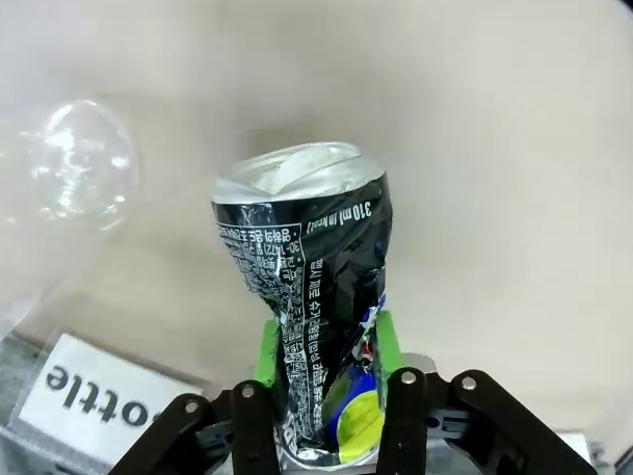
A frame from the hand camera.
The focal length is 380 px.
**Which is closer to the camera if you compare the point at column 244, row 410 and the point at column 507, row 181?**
Comparing the point at column 244, row 410 and the point at column 507, row 181, the smaller distance from the camera belongs to the point at column 244, row 410.

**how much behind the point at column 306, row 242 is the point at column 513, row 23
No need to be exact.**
From the viewpoint, the point at column 513, row 23 is farther than the point at column 306, row 242 by approximately 4 cm.

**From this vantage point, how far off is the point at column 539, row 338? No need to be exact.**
The estimated depth of the point at column 539, row 338 from the camera is 23 cm.

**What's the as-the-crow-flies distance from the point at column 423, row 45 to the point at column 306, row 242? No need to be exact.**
A string stretched from the point at column 423, row 45 to the point at column 306, row 242 would measure 12 cm.

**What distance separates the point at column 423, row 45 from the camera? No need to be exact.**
The estimated depth of the point at column 423, row 45 from the camera is 16 cm.

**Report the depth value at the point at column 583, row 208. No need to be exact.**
The point at column 583, row 208 lies at roughly 19 cm from the camera.

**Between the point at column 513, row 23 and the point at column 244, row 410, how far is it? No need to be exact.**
The distance separating the point at column 244, row 410 and the point at column 513, row 23 is roughly 21 cm.

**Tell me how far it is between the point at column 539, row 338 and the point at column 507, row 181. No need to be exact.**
As the crow flies, the point at column 539, row 338 to the point at column 507, row 181 is 12 cm.

